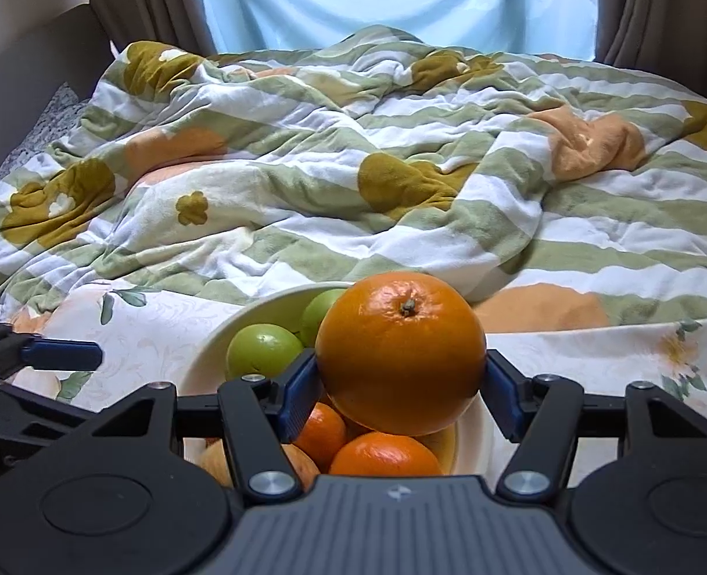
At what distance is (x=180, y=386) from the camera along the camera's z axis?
258 mm

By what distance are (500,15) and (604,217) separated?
2.820ft

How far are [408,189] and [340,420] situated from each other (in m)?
0.441

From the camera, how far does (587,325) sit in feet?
1.331

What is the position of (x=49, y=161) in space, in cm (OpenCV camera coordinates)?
(-76.6, -28.9, 84.6)

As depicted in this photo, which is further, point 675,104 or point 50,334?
point 675,104

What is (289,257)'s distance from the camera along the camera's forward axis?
0.607 meters

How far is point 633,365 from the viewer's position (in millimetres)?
244

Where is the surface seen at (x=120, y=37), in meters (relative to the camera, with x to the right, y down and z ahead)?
(-0.869, -0.866, 1.204)

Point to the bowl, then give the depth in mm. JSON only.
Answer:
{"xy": [218, 356], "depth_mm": 279}

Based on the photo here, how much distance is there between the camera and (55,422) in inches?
5.15

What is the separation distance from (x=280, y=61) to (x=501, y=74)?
0.621 m

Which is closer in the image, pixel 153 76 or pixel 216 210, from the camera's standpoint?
pixel 216 210

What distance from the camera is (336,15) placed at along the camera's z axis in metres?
1.192

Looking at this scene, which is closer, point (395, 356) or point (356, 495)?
point (356, 495)

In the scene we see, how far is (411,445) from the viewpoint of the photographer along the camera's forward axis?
20.1cm

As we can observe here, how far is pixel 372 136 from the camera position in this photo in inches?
30.38

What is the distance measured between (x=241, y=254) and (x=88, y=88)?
44.43 inches
